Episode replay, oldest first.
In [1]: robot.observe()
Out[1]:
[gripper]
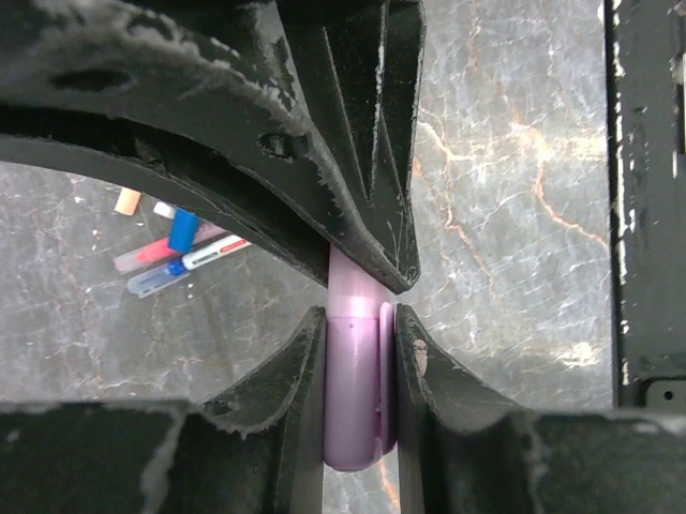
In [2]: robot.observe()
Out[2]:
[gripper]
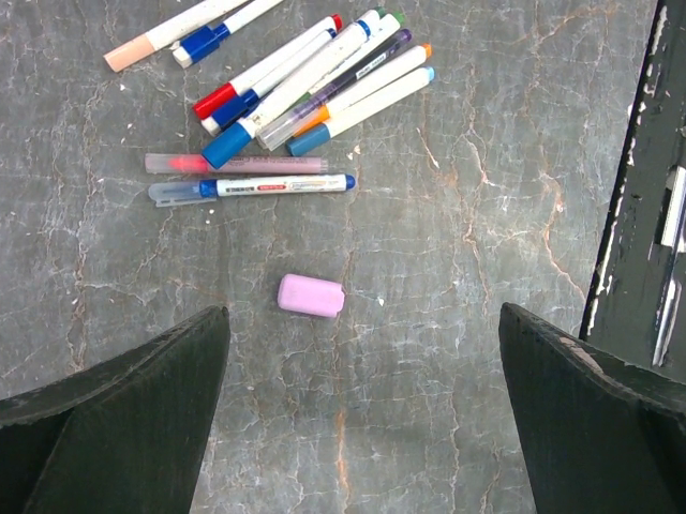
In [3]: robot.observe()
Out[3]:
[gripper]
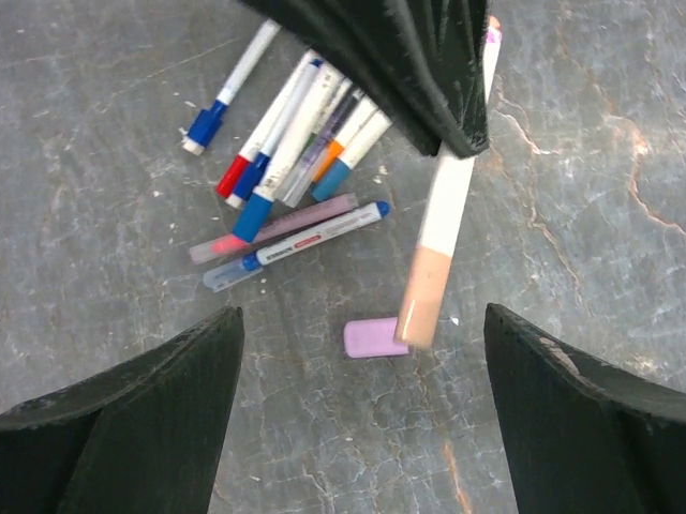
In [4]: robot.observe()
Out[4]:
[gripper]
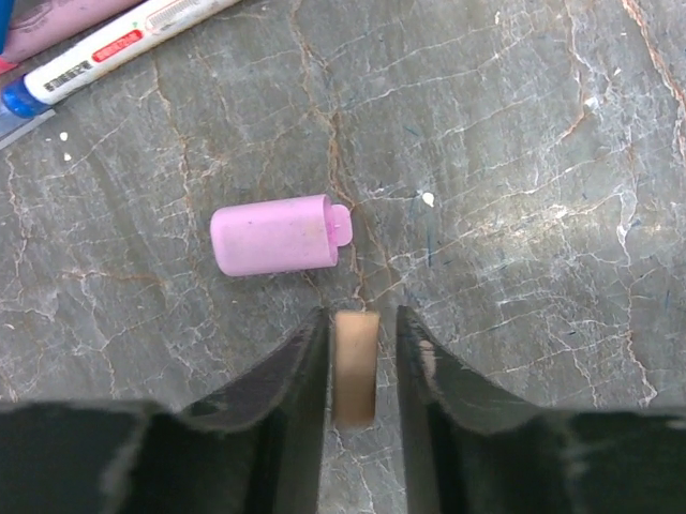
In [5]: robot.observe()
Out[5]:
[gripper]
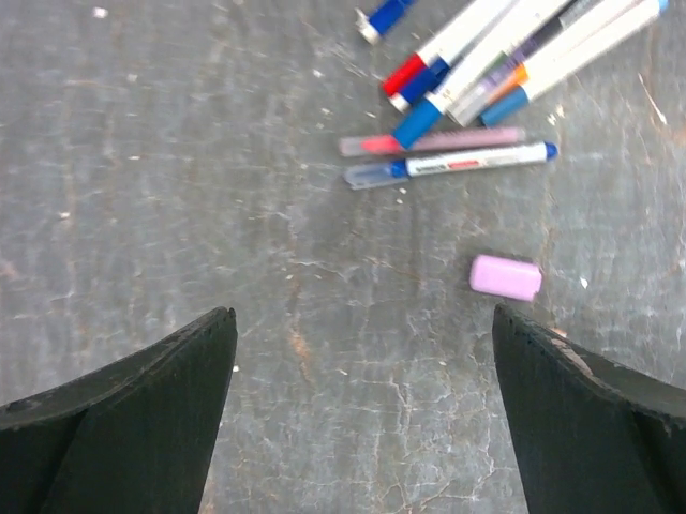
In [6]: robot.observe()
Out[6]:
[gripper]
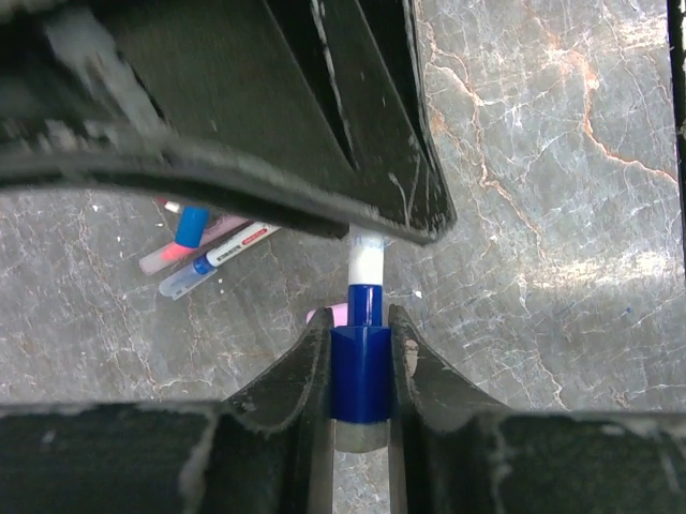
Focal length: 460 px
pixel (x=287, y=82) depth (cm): 9.1
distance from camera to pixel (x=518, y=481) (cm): 3.0
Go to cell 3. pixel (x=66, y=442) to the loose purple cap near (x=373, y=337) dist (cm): 23.5
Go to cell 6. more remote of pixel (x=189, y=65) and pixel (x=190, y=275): pixel (x=190, y=275)
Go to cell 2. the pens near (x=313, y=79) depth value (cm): 31.2
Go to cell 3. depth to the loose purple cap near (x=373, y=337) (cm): 29.0
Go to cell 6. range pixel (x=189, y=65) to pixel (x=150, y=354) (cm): 29.6
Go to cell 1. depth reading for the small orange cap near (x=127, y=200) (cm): 32.1
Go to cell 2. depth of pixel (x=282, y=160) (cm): 31.6
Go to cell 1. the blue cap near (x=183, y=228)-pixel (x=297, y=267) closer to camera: pixel (x=297, y=267)
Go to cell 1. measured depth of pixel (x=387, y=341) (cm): 12.6
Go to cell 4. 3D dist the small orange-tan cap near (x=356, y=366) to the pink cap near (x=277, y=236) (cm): 5.1
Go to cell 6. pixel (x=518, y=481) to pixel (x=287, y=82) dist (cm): 8.1
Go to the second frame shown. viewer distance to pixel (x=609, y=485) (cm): 7.8
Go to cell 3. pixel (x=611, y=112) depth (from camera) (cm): 28.7
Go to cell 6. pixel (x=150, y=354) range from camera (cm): 33.3
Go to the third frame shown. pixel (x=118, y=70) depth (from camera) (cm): 34.3
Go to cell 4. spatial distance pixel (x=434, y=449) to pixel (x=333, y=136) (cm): 11.4
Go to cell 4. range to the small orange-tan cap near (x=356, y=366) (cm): 11.9
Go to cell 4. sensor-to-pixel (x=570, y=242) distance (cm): 15.1
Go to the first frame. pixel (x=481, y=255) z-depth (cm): 31.3
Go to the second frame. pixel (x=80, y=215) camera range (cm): 30.6
